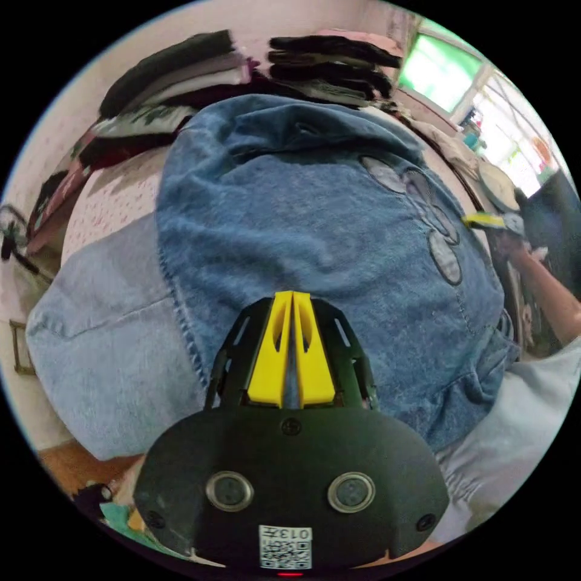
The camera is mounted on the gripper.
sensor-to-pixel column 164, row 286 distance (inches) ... 5.8
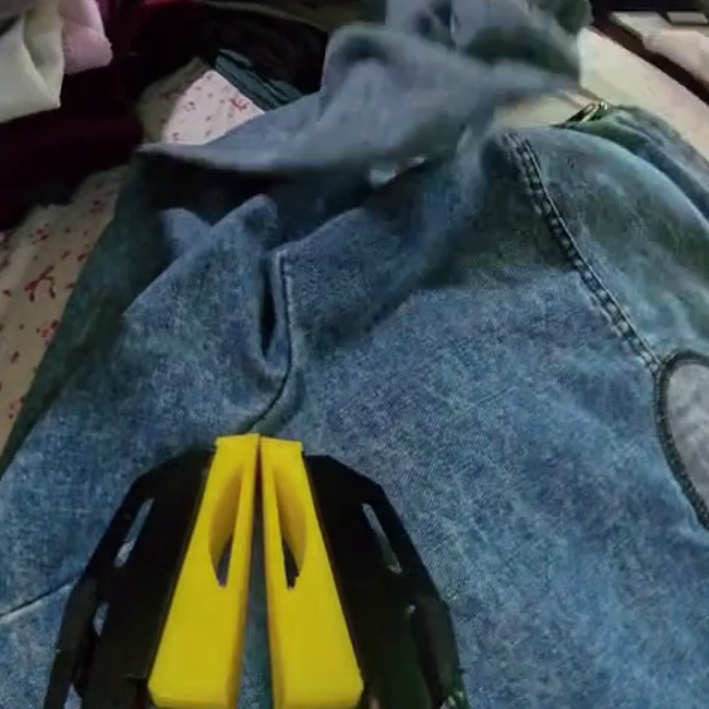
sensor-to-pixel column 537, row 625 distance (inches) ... 5.1
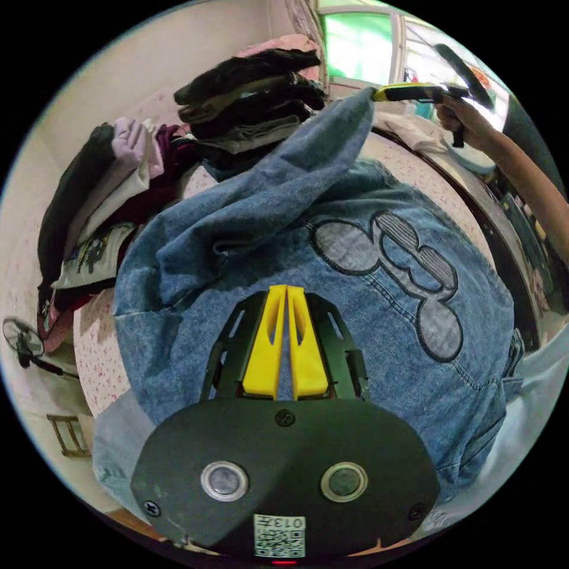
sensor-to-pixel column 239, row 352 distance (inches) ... 2.9
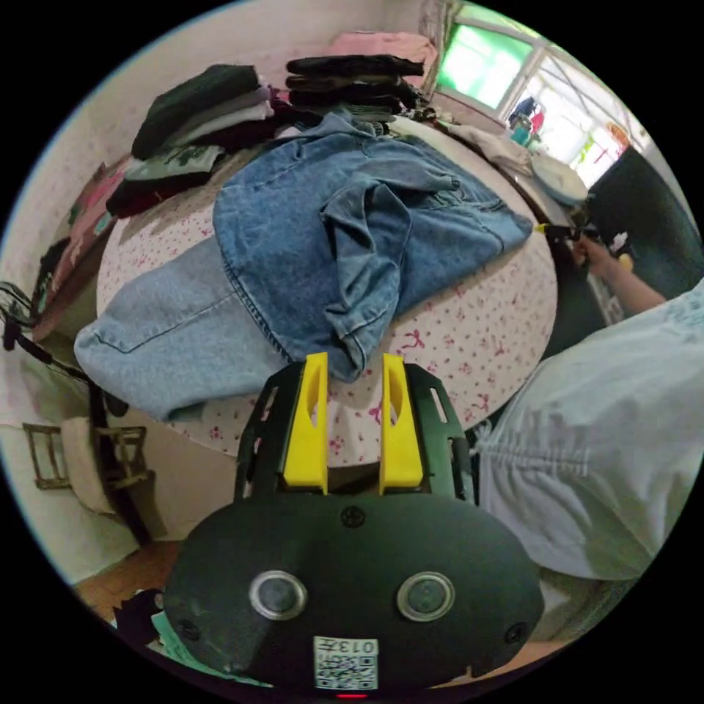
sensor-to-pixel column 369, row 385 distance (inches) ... 9.0
